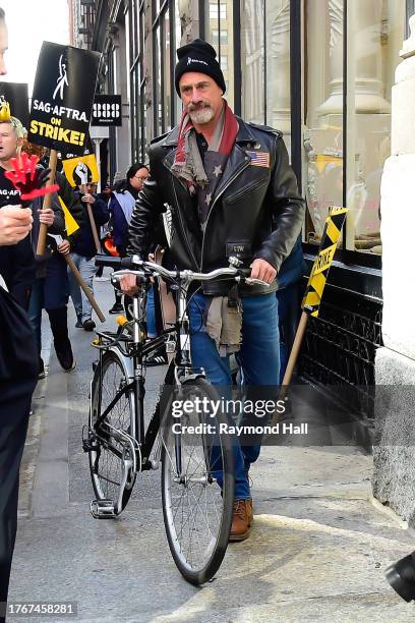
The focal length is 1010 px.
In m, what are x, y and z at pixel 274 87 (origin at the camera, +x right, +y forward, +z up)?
(0.56, 8.48, 1.88)

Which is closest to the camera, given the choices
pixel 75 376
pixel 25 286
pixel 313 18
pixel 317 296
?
pixel 25 286

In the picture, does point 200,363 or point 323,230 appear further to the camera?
point 323,230

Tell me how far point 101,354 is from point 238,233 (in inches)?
38.6

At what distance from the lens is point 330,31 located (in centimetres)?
708

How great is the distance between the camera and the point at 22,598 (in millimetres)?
4008

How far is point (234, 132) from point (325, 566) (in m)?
1.99

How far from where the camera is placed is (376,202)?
6.27 meters

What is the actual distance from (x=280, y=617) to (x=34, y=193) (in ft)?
5.95

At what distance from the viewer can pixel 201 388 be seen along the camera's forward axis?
407 centimetres

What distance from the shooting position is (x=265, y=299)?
4.78m

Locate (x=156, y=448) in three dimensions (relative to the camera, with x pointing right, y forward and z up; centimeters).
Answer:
(-22, 441, -60)

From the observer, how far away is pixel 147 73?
18578 millimetres

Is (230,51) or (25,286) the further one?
(230,51)

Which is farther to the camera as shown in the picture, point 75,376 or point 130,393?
point 75,376

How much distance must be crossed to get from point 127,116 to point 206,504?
23208mm

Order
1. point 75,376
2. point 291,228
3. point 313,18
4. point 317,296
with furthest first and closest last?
point 75,376, point 313,18, point 317,296, point 291,228

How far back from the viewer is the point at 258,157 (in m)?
4.65

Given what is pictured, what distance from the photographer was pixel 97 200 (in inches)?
599

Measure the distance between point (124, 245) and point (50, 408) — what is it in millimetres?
6471

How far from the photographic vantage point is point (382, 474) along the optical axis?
4879 mm

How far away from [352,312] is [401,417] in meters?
1.65

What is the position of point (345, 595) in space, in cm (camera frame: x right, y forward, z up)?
(53, 390, -109)
